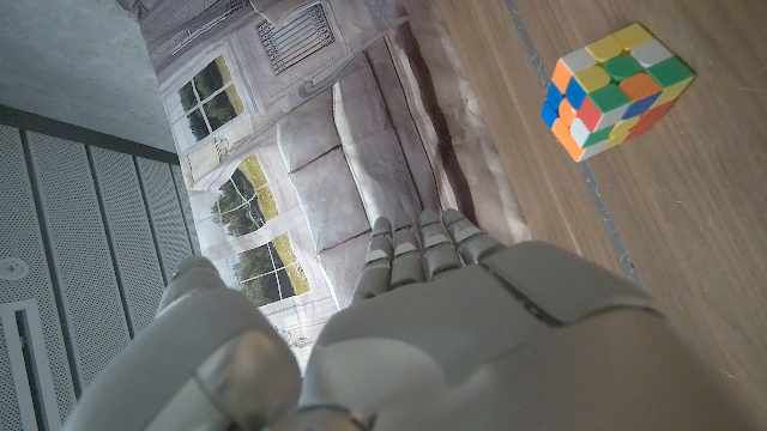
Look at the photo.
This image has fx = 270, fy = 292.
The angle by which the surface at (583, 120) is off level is 3 degrees.
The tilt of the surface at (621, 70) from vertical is 1 degree.
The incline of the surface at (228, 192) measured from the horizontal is 69 degrees.
